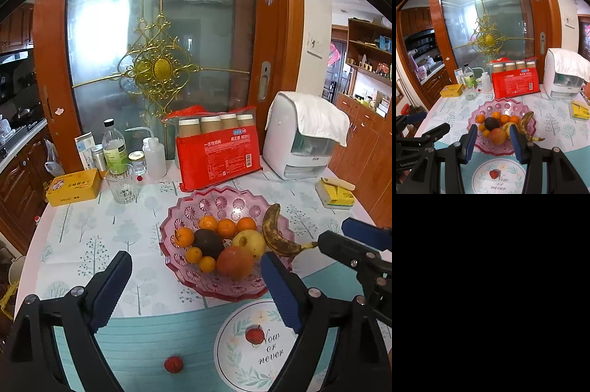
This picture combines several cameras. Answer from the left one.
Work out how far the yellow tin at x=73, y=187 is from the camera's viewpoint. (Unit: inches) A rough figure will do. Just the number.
19
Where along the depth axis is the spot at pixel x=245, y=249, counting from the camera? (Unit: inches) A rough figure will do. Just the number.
12
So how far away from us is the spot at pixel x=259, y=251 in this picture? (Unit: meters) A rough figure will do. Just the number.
0.33
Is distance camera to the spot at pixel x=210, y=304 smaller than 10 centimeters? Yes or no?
no
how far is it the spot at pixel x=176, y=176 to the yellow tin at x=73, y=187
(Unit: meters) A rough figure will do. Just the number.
0.33
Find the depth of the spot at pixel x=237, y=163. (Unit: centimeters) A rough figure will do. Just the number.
55
